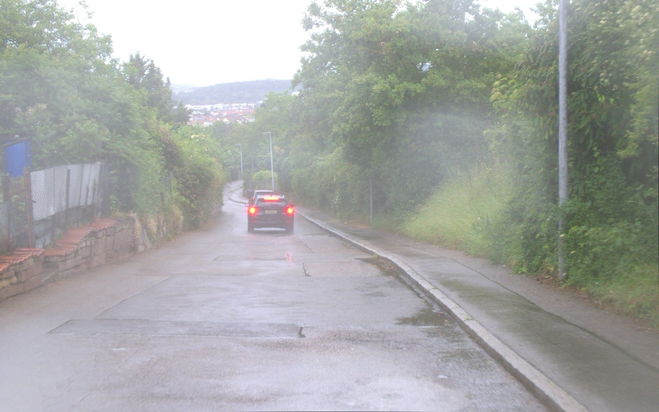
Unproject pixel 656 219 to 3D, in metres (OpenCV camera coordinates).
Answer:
(3.77, 0.21, 13.47)

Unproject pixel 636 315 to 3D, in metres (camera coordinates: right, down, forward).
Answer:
(3.15, 1.15, 11.98)

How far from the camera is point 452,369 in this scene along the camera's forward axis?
32.7ft

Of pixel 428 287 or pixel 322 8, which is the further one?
pixel 322 8

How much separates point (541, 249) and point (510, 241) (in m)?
2.20

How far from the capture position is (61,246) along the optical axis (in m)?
19.9

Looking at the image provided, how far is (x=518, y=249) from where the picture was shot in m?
19.3

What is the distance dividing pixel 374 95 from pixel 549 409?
86.2 feet

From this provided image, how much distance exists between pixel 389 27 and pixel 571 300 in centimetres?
2190

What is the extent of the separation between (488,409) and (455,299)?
683 cm

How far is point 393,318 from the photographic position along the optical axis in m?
13.7

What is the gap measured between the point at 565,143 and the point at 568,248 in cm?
156

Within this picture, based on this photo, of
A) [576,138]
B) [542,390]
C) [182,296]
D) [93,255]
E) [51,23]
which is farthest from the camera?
[51,23]

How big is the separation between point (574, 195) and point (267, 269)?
30.1ft

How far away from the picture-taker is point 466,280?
58.1ft

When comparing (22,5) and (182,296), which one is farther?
(22,5)

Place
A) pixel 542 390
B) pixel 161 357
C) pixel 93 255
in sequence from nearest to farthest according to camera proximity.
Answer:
1. pixel 542 390
2. pixel 161 357
3. pixel 93 255

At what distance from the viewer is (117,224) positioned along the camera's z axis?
23070mm

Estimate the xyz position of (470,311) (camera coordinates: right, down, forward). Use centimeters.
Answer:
(165, 126, 1365)

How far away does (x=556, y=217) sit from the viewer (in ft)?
55.2

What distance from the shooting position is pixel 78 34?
124 feet

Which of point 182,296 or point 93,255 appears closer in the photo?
point 182,296

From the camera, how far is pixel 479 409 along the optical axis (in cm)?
826
